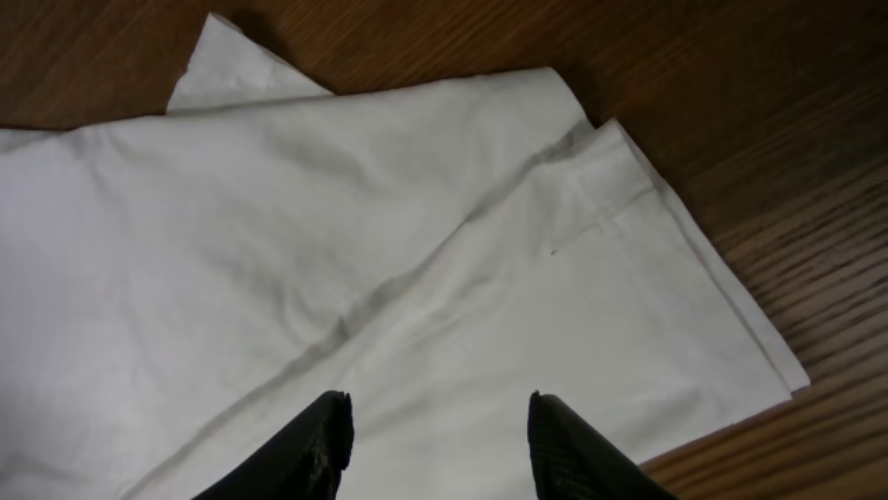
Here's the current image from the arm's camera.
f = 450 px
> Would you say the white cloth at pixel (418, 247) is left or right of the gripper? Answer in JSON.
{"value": "left"}
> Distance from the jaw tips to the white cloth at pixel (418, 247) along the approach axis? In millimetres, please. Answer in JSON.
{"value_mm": 123}
